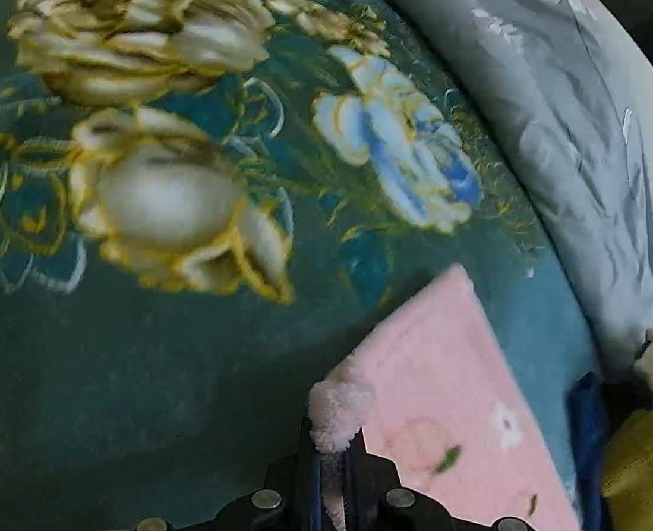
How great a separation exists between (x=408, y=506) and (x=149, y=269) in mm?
123

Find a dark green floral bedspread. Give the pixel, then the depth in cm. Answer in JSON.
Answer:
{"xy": [90, 281], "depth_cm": 11.7}

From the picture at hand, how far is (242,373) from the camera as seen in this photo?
0.136 m

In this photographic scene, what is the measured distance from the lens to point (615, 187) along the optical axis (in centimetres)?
50.8

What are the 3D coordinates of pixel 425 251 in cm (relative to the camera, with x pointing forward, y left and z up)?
(23.9, -6.5, 1.1)

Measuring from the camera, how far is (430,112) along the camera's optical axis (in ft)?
1.165

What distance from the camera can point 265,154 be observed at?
0.197 metres

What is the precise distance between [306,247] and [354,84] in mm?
186

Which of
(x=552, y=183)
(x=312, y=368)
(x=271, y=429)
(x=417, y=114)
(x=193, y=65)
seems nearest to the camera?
(x=271, y=429)

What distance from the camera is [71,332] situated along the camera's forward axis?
0.105 metres

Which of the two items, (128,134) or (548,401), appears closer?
(128,134)

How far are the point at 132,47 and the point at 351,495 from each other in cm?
25.1

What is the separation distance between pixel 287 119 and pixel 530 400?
273 millimetres

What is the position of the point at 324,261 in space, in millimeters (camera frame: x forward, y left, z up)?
(185, 1, 2)

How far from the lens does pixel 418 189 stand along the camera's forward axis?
26.9 cm

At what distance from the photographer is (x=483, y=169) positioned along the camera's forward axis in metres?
0.371

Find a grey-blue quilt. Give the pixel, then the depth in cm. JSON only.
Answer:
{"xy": [552, 103], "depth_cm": 46.4}

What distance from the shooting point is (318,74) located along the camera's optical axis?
0.870ft

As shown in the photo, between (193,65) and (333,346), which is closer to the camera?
(333,346)

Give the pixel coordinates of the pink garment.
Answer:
(451, 401)
